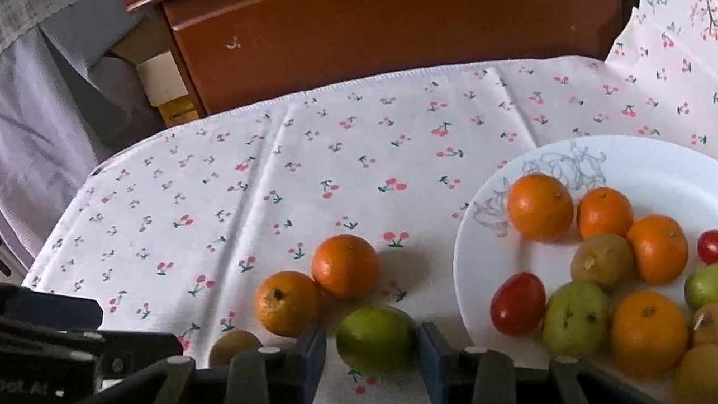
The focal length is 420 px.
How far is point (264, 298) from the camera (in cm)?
18.8
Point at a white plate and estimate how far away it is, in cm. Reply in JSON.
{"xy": [709, 177], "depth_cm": 19.0}
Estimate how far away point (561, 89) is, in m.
0.306
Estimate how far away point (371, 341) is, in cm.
14.6
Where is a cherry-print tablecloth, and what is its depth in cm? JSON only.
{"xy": [318, 172], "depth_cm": 28.9}
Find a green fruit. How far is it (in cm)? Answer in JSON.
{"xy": [376, 345], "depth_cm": 14.5}
